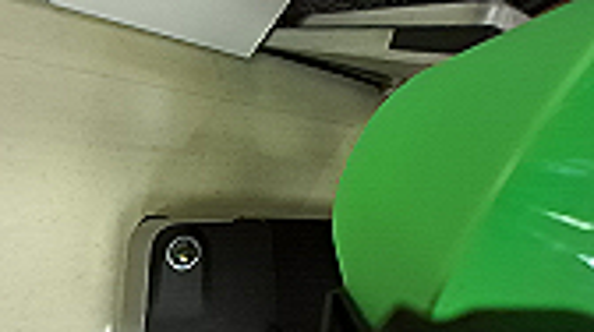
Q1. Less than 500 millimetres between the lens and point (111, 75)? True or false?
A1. false

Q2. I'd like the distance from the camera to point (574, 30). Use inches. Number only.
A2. 3.3

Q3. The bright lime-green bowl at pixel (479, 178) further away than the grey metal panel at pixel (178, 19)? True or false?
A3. false

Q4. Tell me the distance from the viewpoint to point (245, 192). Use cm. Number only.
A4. 93.0

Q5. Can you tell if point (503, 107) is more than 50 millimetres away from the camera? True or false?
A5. true

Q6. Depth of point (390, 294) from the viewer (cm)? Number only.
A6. 9.7

